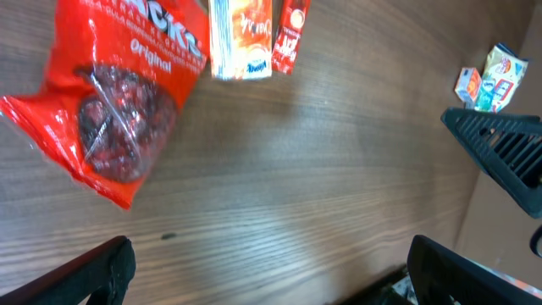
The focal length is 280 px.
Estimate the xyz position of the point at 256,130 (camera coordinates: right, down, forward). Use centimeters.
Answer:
(-1.6, -2.3, 28.7)

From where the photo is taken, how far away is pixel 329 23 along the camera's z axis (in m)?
0.310

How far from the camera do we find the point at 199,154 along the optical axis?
0.253 meters

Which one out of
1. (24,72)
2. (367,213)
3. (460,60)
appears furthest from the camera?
(460,60)

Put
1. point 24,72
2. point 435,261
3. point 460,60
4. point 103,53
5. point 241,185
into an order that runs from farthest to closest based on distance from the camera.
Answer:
point 460,60 → point 241,185 → point 24,72 → point 103,53 → point 435,261

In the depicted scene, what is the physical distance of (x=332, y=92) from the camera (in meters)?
0.343

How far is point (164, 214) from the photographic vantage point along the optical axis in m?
0.247

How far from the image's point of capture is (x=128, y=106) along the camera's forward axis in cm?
16.4

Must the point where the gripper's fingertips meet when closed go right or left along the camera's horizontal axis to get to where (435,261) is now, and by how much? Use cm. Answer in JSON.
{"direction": "right", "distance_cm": 4.9}

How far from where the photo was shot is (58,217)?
0.197m

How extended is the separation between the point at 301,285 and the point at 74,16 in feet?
1.347

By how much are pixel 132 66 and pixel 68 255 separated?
15.6cm

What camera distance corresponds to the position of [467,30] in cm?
54.6

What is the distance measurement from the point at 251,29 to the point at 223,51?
0.028m

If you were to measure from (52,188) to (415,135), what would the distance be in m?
0.543

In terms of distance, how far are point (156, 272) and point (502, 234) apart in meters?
1.026

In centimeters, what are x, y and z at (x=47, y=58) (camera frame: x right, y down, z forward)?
(-14.1, -5.9, 17.1)

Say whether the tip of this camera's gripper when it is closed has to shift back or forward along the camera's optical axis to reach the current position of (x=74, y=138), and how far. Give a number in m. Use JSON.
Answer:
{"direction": "forward", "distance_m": 0.059}

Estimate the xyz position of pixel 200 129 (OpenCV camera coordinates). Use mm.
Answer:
(-64, -22, 247)

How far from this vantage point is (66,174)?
0.633 ft

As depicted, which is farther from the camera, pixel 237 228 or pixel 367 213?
pixel 367 213

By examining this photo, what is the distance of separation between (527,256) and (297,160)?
2.988 ft

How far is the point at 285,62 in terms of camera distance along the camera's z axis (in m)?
0.284

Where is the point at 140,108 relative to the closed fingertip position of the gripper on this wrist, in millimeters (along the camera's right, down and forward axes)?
(-80, -62, 74)

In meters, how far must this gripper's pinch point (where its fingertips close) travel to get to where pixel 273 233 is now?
0.259

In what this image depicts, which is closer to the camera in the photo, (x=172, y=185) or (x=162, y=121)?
(x=162, y=121)

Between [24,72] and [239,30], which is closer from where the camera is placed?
[24,72]
